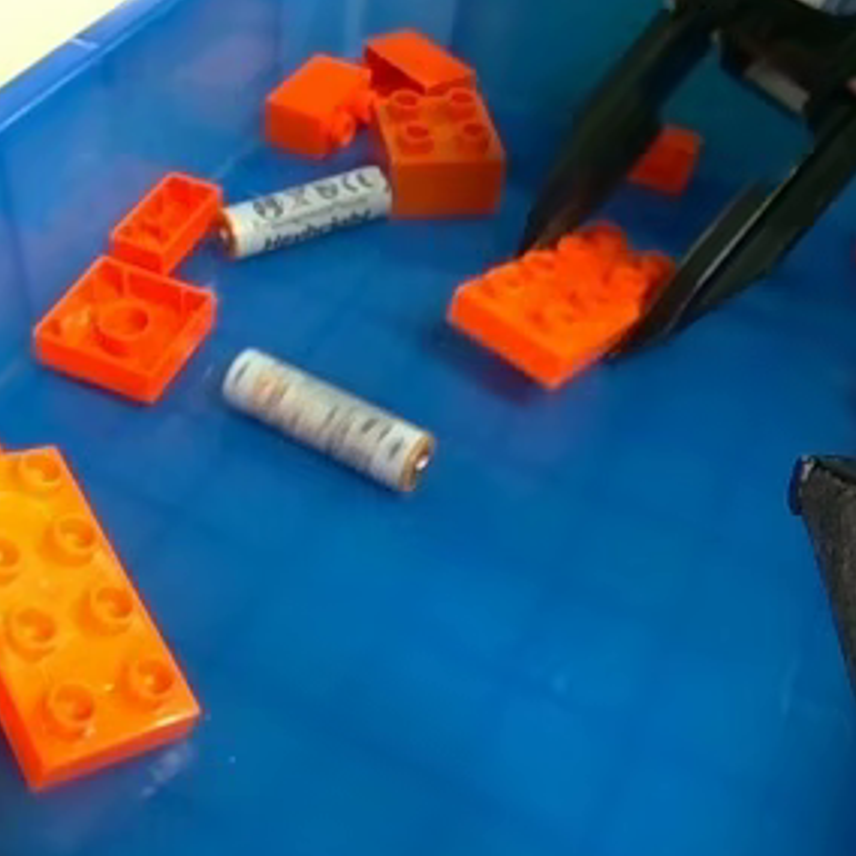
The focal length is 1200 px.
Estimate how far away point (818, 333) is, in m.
0.294
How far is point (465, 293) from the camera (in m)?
0.272
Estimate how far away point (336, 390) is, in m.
0.256
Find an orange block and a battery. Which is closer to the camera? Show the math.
Orange block: at (79, 673), depth ≈ 20.1 cm
Battery: at (272, 393), depth ≈ 25.6 cm
Compare the depths: 20.1 < 25.6
Answer: orange block
